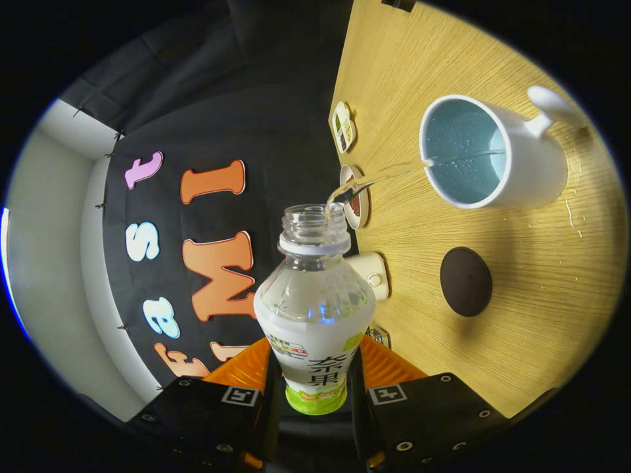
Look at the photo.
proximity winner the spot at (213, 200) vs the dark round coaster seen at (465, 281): the dark round coaster seen at (465, 281)
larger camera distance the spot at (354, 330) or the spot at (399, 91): the spot at (399, 91)
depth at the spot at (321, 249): 85 mm
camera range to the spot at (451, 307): 234 mm
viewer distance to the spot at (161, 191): 763 mm
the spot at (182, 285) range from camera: 739 mm
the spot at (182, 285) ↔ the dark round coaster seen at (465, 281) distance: 913 mm
